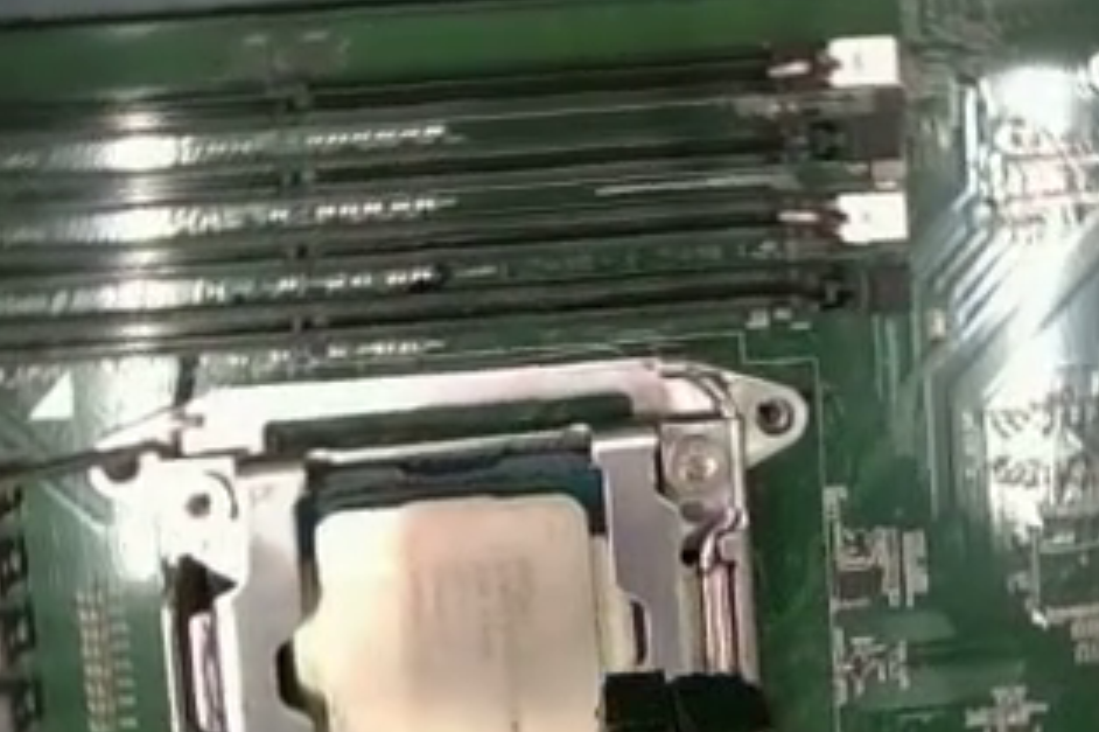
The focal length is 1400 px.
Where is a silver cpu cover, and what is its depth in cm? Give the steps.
Position in the image: (411, 565)
Edges: (170, 641), (750, 596)
Apparent size = √((750 - 170)² + (641 - 596)²) = 582 px
True size ≈ 8.2 cm
Distance from the camera = focal length · true size / apparent size = 1400 · 8.2 / 582 = 19.7 cm
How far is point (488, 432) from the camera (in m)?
0.198
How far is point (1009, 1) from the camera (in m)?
0.202
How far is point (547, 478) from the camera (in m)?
0.196
